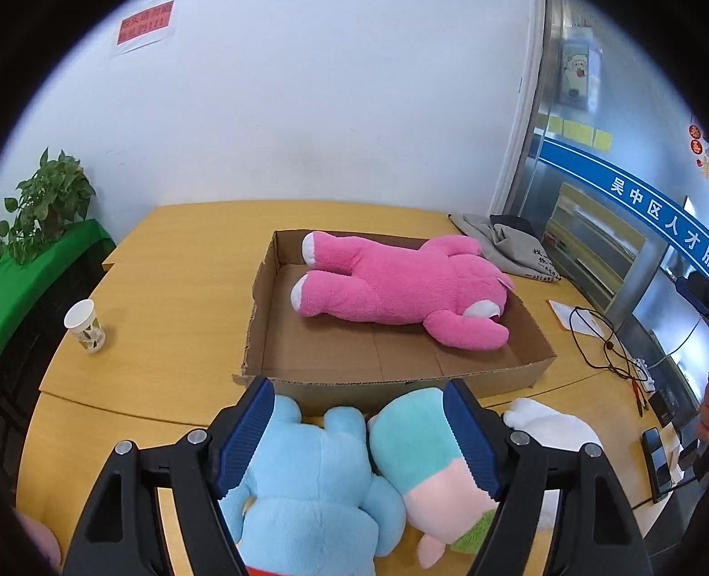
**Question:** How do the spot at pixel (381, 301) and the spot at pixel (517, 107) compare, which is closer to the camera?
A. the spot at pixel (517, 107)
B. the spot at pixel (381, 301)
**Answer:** B.

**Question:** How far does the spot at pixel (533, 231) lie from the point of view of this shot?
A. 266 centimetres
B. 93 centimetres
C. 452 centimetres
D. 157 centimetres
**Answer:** B.

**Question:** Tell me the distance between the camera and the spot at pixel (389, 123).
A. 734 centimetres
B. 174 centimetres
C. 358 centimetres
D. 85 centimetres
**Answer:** D.

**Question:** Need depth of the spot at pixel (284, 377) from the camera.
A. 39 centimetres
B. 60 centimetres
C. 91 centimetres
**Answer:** A.

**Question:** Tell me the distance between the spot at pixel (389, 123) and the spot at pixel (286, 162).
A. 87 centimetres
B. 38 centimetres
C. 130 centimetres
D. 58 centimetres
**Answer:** B.

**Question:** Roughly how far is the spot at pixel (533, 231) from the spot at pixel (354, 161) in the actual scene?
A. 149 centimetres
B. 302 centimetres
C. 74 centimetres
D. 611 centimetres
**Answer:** C.

